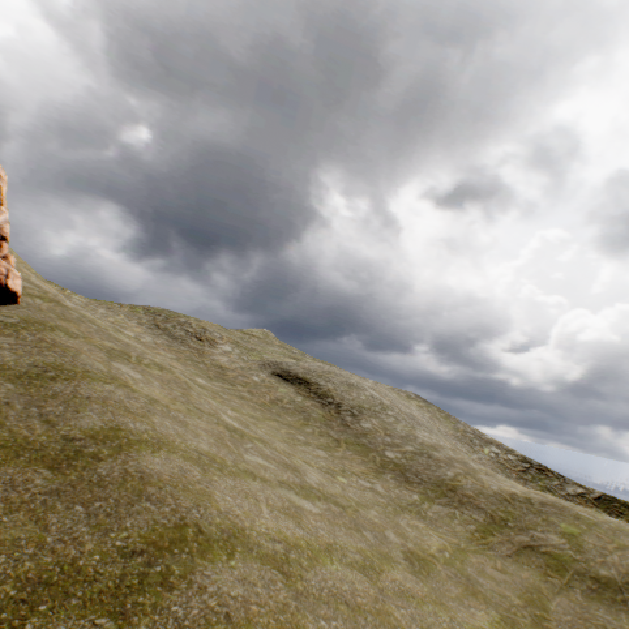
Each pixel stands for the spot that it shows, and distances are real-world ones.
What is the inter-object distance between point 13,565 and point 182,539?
2165 mm

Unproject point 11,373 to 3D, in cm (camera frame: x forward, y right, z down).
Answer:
(980, -683, 143)

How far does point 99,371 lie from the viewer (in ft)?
39.0

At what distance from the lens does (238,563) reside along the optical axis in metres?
6.77

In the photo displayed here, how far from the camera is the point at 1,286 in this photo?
1316 cm

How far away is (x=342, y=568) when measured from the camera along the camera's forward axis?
893 cm

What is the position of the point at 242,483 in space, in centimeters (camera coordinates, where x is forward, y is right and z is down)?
(1018, -179, 427)

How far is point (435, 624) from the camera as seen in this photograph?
29.1 feet

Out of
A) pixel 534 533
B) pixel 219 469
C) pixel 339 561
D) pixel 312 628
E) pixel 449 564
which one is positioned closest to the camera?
pixel 312 628

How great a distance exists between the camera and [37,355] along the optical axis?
11.0 meters

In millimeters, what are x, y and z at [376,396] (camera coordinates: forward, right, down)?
(34251, 5260, 7043)

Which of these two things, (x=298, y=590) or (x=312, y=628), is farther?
(x=298, y=590)

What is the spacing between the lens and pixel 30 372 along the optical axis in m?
10.1

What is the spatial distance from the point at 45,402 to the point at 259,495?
5.18 meters

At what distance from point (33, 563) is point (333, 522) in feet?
26.6

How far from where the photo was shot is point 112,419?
30.8 ft

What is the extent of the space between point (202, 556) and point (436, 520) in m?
14.6

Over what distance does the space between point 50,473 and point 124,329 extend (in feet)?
87.8

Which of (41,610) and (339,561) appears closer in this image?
(41,610)

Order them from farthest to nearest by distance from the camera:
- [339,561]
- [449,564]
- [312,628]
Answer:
[449,564], [339,561], [312,628]

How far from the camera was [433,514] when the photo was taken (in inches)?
720

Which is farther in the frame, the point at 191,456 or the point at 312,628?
the point at 191,456

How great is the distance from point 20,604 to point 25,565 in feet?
1.98
